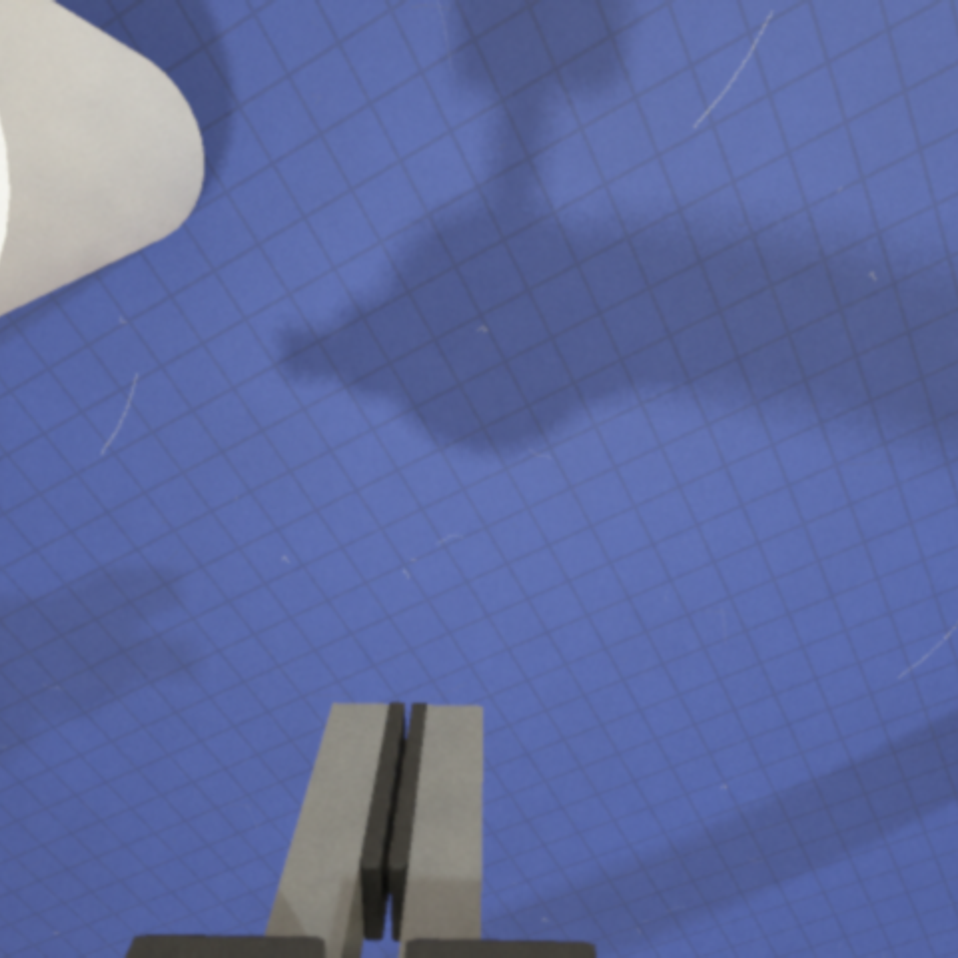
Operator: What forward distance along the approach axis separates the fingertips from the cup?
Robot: 5.2 cm
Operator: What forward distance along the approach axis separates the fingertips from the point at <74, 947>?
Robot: 15.0 cm
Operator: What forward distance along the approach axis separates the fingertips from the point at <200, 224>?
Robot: 14.8 cm
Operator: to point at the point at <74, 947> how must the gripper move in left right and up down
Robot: 19.4 cm left, then 27.3 cm down
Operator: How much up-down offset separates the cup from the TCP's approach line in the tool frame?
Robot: 8.3 cm up
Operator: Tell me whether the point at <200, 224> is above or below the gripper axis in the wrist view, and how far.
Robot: 6.6 cm up
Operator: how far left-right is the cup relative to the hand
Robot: 6.4 cm left
